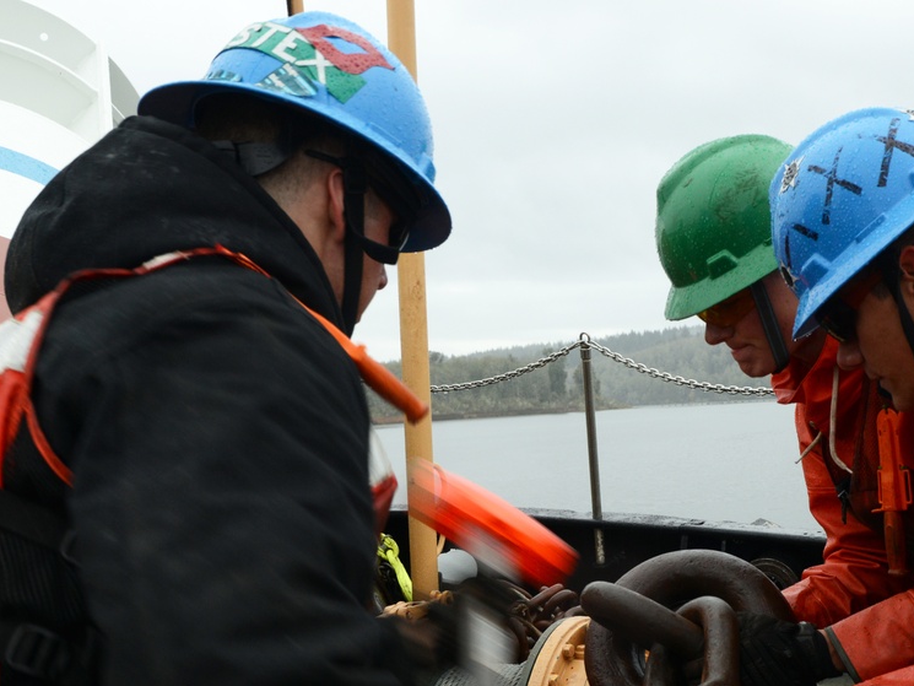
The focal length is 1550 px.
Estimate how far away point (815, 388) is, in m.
2.320
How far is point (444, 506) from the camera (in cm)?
169.3
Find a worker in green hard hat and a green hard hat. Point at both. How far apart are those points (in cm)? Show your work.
Worker in green hard hat: at (799, 369), depth ≈ 235.5 cm
Green hard hat: at (717, 220), depth ≈ 239.4 cm
Gap in the image plane ≈ 26.5 cm
Depth gap = 239.4 − 235.5 = 3.9 cm
Straight-line distance = √(gap in the image plane² + depth gap²) = √(26.5² + 3.9²) = 26.8 cm
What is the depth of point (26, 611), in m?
1.383
